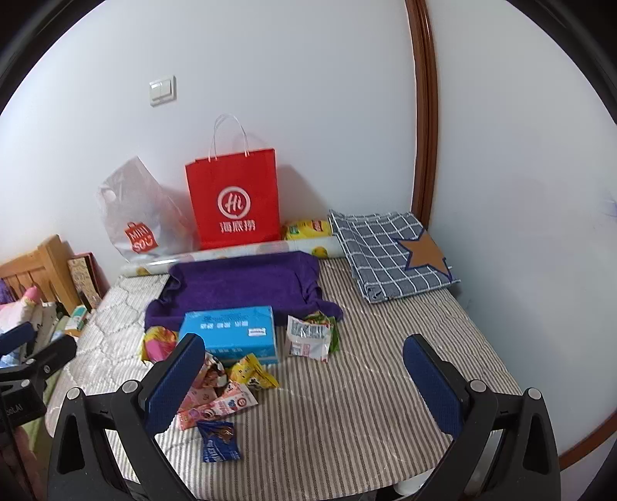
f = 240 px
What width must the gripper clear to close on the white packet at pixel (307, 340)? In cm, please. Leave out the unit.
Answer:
7.1
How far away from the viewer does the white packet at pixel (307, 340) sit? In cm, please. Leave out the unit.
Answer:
36.0
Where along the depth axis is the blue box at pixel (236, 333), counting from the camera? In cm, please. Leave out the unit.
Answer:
33.8
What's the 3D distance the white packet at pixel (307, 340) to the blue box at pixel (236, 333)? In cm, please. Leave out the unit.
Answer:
11.0
